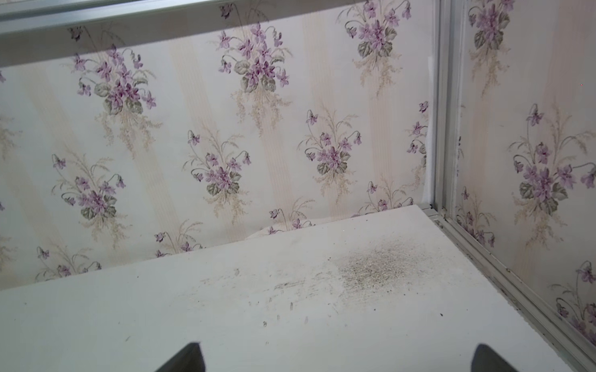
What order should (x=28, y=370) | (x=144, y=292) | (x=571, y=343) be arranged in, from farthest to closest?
(x=144, y=292), (x=28, y=370), (x=571, y=343)

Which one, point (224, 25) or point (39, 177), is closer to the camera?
point (224, 25)

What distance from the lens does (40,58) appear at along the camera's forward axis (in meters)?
0.493

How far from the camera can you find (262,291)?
0.407 m

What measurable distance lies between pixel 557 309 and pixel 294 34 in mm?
544

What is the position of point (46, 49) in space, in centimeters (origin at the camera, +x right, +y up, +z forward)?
(-38.9, 19.7, 48.9)

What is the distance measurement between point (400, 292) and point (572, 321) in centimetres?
20.4

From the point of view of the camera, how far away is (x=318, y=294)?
1.237 feet

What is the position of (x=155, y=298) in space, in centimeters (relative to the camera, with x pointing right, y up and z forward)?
(-22.3, -16.8, 44.8)

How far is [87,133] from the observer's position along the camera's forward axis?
53.0cm

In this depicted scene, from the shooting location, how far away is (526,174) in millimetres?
332

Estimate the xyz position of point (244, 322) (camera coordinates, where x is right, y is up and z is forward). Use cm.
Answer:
(-6.9, -17.0, 35.9)

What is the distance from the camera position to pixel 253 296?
1.317 feet

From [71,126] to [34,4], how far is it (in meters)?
0.166

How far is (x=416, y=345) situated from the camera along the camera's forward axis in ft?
0.895

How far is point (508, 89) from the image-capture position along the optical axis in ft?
1.158

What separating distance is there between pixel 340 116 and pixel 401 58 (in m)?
0.146

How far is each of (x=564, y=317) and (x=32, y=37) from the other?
0.845 meters

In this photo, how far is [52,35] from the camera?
0.483 meters

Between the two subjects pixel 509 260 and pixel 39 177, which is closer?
pixel 509 260

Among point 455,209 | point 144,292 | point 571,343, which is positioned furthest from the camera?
point 455,209

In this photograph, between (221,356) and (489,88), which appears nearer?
(221,356)

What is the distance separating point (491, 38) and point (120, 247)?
75.2 cm
